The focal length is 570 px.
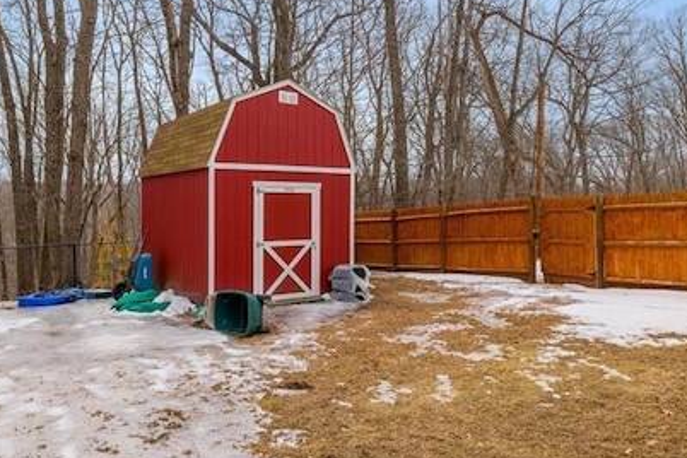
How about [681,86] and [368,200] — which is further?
[681,86]

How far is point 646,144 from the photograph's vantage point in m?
31.7

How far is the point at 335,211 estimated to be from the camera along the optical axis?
9738 mm

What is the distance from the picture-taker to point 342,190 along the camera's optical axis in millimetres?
9812

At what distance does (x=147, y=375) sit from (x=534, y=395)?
126 inches

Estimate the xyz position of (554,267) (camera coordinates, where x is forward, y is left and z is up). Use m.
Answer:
(11.07, -3.85, -0.69)

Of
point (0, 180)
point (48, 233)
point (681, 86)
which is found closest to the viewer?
point (48, 233)

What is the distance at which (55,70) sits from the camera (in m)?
12.8

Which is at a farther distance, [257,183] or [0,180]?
[0,180]

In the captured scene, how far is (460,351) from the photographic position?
6.06 metres

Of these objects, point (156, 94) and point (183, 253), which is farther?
point (156, 94)

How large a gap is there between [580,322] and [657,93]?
29.2 metres

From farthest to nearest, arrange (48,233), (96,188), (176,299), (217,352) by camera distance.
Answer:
(96,188), (48,233), (176,299), (217,352)

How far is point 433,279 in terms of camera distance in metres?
12.4

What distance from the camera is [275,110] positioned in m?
8.97

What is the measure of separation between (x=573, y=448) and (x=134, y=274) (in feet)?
24.7

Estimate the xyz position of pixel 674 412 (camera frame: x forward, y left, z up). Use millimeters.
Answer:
(4186, -2220, -1236)

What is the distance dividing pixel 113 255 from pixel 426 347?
766cm

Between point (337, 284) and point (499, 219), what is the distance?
4.23 meters

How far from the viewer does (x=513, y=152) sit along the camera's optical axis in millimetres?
19120

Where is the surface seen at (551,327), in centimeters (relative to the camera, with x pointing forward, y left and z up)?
(718, -245, -116)

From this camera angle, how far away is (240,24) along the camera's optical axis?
56.0 feet

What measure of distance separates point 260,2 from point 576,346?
1376 cm
